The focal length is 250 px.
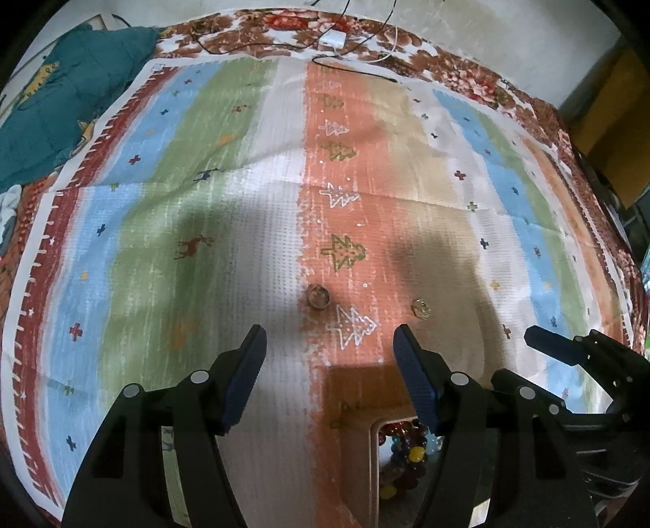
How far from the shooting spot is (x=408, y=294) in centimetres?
22.7

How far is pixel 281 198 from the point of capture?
0.798 ft

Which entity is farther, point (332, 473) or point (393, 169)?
point (393, 169)

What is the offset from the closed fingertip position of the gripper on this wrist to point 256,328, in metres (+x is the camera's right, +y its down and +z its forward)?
(-0.035, -0.006, -0.018)

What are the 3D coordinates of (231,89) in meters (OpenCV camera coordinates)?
(-0.164, -0.301, 0.317)

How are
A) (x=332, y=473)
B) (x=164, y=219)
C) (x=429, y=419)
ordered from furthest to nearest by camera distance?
(x=164, y=219) → (x=332, y=473) → (x=429, y=419)

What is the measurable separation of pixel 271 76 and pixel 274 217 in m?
0.33

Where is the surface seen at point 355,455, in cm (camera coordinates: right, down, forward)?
(1.8, 12.5, 13.2)

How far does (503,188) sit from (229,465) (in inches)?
20.03

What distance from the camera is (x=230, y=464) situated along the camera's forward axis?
0.421 feet

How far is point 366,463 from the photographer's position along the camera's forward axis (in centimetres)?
11.1

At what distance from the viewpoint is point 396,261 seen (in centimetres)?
23.9

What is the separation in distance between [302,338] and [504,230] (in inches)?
12.30

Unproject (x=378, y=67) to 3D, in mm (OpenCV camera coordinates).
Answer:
(119, -491, 455)

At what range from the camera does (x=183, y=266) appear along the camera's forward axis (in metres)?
0.19

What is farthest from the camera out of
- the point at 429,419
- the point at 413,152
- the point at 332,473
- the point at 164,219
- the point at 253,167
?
the point at 413,152

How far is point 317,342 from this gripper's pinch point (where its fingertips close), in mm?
65

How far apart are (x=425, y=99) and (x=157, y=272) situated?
1.885 feet

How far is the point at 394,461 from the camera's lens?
15.5cm

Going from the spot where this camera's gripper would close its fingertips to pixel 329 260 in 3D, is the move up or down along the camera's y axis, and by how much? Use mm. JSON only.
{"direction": "up", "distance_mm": 42}

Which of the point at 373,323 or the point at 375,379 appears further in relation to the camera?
the point at 373,323

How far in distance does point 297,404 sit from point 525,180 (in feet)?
1.90

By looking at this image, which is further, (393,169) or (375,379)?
(393,169)

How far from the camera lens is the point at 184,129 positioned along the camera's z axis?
0.862 ft

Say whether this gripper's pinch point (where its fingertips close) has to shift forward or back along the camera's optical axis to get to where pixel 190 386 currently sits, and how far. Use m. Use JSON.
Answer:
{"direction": "back", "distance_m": 0.062}

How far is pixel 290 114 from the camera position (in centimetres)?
30.5

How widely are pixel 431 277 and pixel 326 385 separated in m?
0.15
